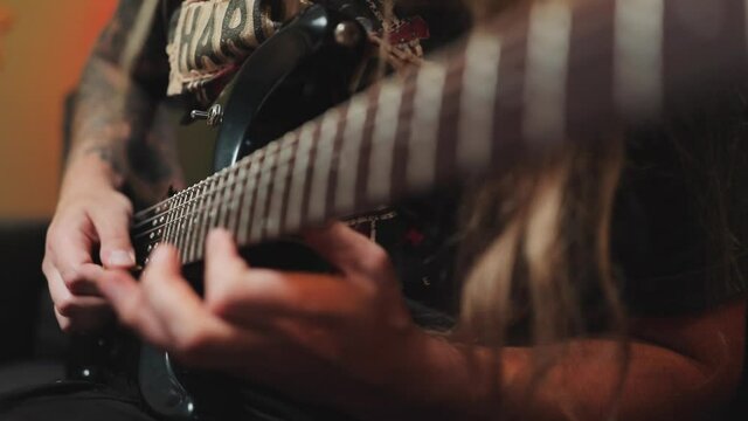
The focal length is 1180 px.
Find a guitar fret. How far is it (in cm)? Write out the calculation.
Pixel: (478, 101)
Edge pixels: (470, 170), (485, 34)
Span in the image = sqrt((485 - 470)**2 + (170 - 34)**2) = 137 px
Physical span ~ 4.8 cm
Depth = focal length * physical span / span in the image = 1180 * 4.8 / 137 = 41.3 cm
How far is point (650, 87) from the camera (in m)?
0.381
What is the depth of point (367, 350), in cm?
47.0
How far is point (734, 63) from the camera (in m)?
0.374
